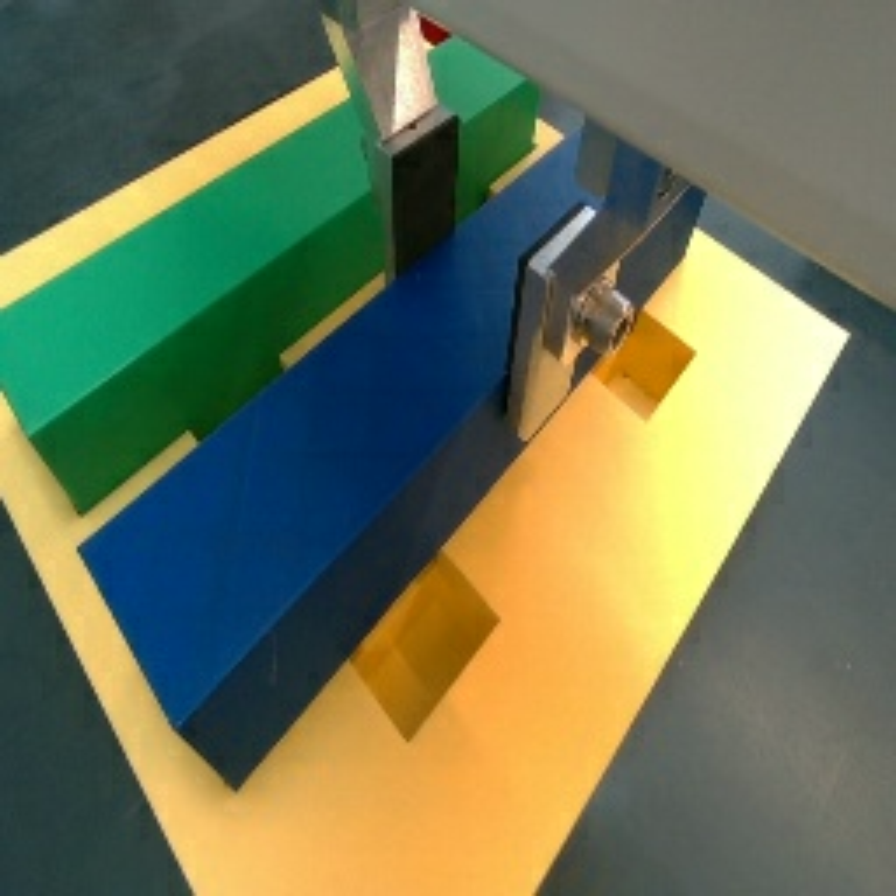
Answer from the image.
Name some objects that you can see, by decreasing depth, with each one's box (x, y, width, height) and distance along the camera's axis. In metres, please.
1. yellow board: [0, 70, 346, 238], 0.205 m
2. green rectangular block: [0, 38, 539, 473], 0.146 m
3. yellow board: [0, 189, 847, 707], 0.146 m

